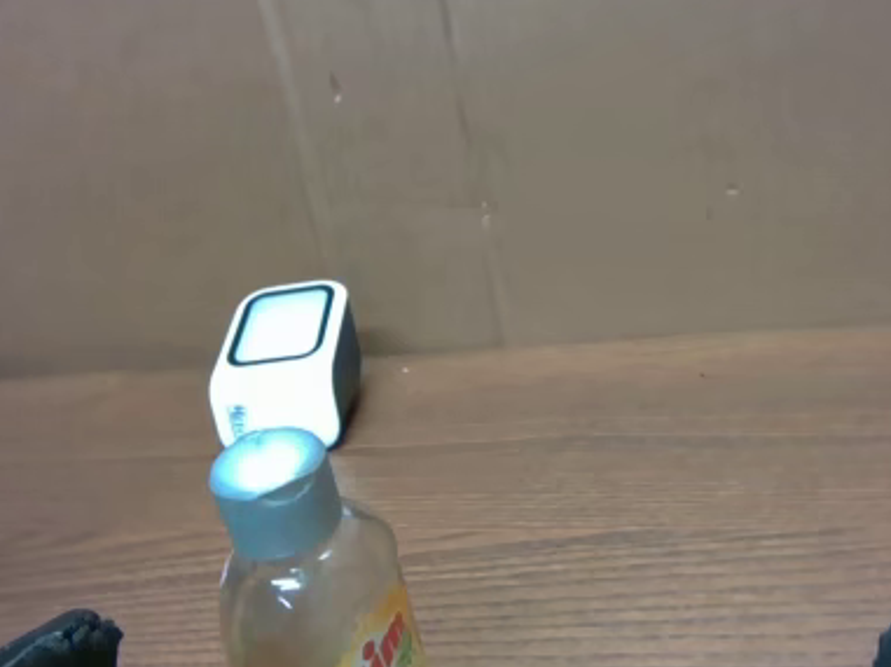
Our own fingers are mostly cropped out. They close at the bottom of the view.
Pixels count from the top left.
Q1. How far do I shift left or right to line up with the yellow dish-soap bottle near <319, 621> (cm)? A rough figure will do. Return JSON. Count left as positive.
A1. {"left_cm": 5}

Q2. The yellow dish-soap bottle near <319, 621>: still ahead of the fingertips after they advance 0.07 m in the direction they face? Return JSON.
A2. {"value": true}

